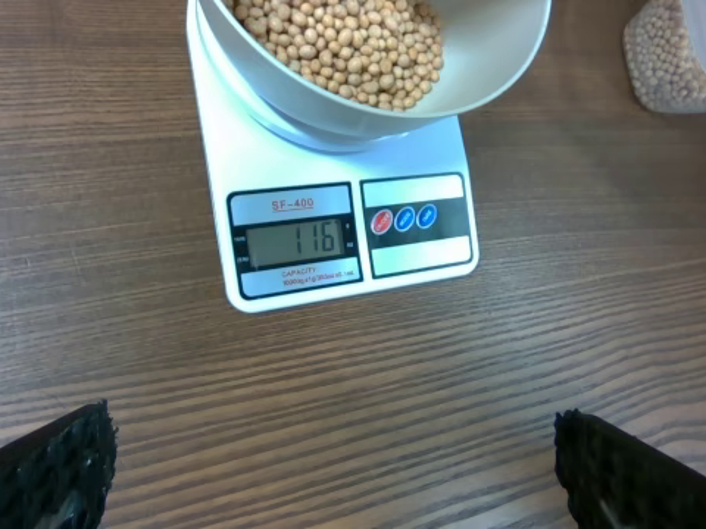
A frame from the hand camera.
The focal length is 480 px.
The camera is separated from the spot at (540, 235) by 12.9 in.
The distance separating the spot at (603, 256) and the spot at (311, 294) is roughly 8.8 in.
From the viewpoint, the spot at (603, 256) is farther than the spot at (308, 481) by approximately 3.6 in.
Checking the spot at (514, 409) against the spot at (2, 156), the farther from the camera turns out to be the spot at (514, 409).
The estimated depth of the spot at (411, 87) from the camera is 9.8 in.
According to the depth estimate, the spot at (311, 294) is 10.0 in from the camera.
